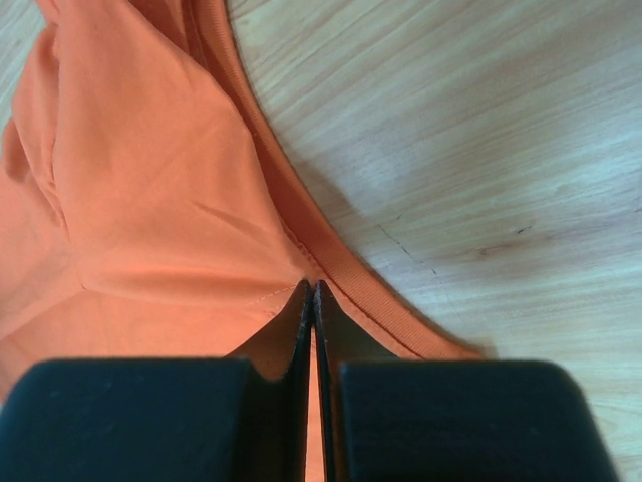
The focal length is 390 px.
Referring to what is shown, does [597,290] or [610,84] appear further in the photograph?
[597,290]

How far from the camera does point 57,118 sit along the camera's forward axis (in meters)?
0.201

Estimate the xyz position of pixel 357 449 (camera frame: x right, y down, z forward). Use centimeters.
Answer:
(0.3, 1.7, 3.0)

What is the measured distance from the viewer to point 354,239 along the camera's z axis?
16.3 cm

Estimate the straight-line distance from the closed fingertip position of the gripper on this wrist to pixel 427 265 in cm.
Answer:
4.6

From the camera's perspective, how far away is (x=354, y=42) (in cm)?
13.2

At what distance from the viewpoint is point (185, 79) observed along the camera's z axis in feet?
0.537

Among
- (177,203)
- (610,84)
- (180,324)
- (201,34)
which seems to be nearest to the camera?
(610,84)

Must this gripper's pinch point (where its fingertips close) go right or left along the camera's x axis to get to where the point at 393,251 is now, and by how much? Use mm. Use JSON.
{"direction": "right", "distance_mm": 32}

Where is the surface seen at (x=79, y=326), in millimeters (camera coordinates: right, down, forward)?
(-197, 73, 319)

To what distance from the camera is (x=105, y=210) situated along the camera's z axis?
21.4 cm

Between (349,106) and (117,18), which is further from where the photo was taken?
(117,18)

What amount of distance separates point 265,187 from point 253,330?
8.4cm

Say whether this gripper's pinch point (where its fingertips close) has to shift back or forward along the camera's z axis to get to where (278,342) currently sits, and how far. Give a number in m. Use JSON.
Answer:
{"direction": "back", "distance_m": 0.060}

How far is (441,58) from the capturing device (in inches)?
4.82

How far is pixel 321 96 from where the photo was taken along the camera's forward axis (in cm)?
14.5

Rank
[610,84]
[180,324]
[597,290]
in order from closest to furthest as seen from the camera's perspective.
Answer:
[610,84]
[597,290]
[180,324]

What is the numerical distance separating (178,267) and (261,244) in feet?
0.200

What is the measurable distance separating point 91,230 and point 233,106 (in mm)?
128

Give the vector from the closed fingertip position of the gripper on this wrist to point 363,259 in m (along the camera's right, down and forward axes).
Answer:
(0.021, -0.012, 0.016)

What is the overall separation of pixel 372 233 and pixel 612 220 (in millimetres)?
79

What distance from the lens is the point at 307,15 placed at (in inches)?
5.35

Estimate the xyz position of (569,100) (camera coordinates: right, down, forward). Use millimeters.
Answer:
(74, -40, 112)

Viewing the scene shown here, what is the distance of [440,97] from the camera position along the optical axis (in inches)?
5.00

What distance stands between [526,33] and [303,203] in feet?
0.318

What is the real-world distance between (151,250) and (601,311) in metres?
0.204

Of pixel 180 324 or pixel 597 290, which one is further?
pixel 180 324
